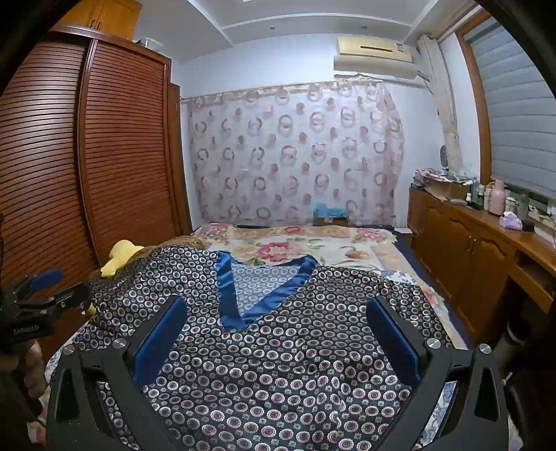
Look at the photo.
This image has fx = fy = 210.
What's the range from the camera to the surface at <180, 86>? 1.840 metres
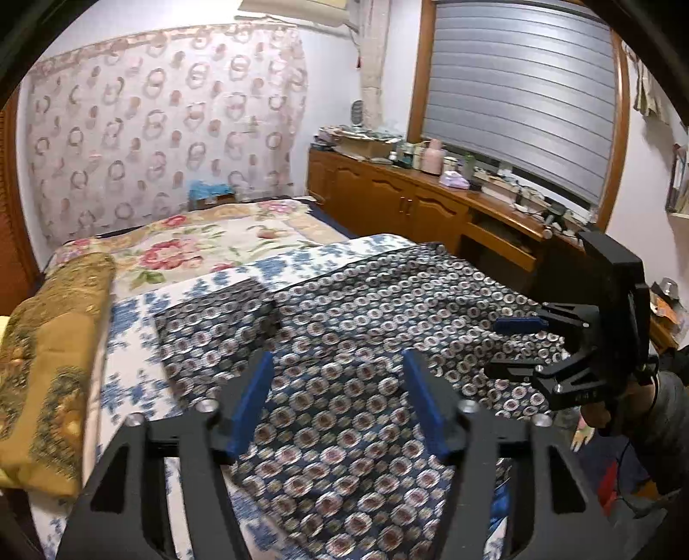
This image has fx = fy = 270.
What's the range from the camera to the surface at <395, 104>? 1.616 metres
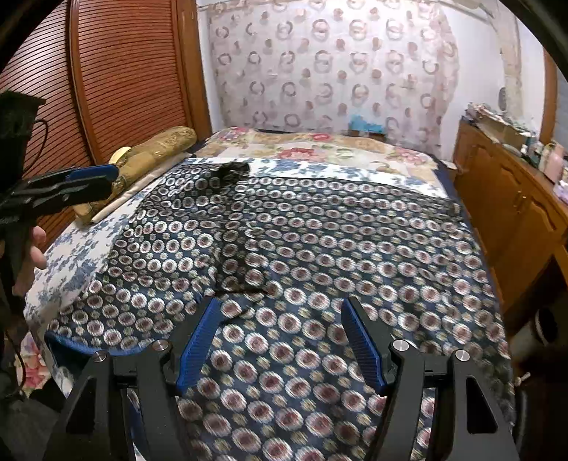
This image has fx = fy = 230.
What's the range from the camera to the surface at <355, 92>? 1.613 metres
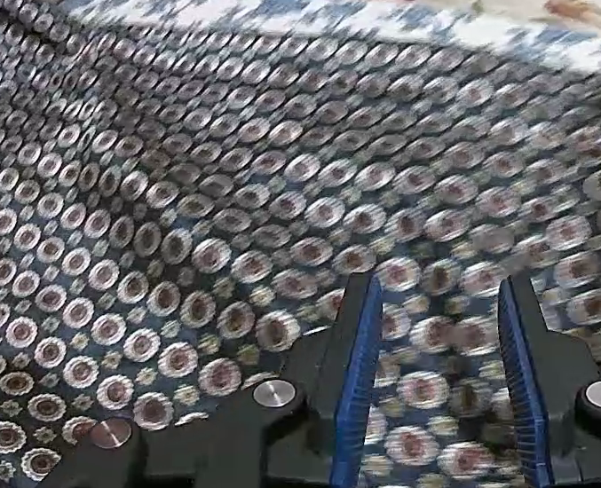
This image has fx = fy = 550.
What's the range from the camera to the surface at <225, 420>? 0.082 metres
